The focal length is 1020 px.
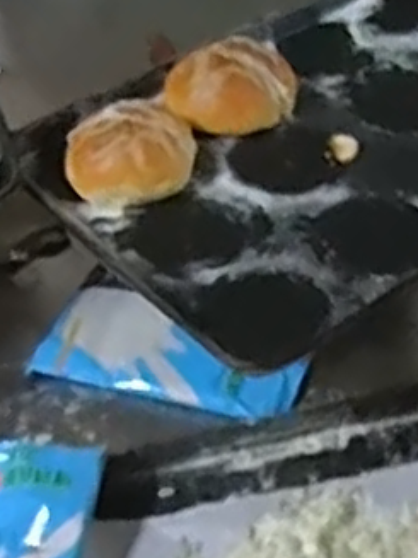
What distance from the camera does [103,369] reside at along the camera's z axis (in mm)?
959

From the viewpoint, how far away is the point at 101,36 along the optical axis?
167.9cm

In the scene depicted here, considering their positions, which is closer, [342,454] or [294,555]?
[294,555]

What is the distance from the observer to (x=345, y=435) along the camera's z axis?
0.898m

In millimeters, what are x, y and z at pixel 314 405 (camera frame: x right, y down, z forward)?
(96, 113, 918)

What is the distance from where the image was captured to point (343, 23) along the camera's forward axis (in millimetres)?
1190

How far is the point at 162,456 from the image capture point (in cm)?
87.9

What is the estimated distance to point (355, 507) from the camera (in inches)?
33.39

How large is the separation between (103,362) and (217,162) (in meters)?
0.217

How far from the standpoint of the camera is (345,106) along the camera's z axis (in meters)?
1.047

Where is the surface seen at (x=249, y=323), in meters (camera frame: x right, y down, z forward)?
(0.034, 0.035, 0.827)

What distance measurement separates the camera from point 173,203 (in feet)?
2.977

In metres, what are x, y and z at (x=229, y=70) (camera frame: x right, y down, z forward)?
(0.020, -0.205, 0.993)

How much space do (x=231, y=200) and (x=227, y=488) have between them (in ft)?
0.847

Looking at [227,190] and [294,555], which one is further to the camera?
[227,190]

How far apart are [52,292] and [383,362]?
1.226 feet

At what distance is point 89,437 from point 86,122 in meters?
0.294

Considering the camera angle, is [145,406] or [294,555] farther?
[145,406]

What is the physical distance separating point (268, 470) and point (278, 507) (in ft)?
0.135

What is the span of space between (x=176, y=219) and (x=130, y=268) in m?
0.065

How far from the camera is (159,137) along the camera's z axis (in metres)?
0.923
